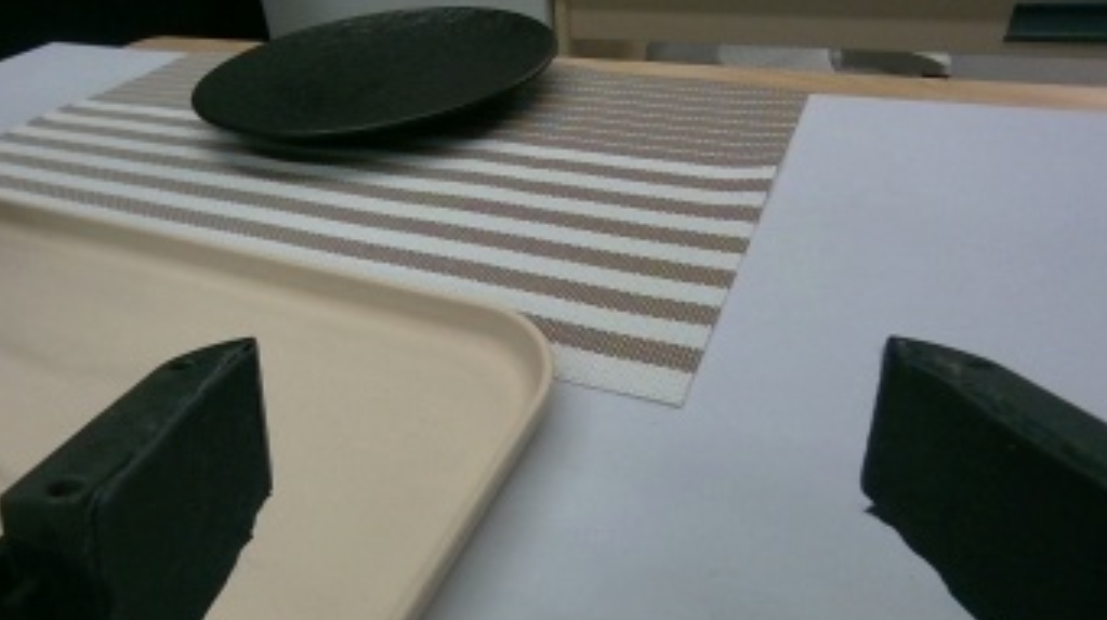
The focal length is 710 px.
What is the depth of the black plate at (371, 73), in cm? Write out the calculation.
Actual size ≈ 20.0 cm
Opposite edges: (197, 108), (553, 37)
Apparent size = sqrt((553 - 197)^2 + (108 - 37)^2) = 363 px
Depth = focal length * actual size / apparent size = 710 * 20.0 / 363 = 39.1 cm
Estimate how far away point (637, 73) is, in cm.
44.6
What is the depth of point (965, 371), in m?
0.085
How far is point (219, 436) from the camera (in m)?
0.081
